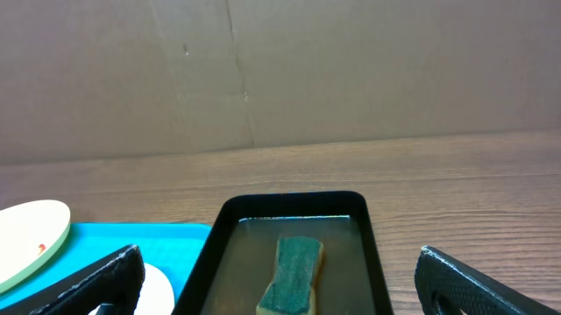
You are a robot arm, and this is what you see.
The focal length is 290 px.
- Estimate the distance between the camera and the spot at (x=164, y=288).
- 29.9cm
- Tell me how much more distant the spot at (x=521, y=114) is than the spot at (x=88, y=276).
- 48.1cm
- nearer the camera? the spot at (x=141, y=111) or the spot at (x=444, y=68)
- the spot at (x=444, y=68)
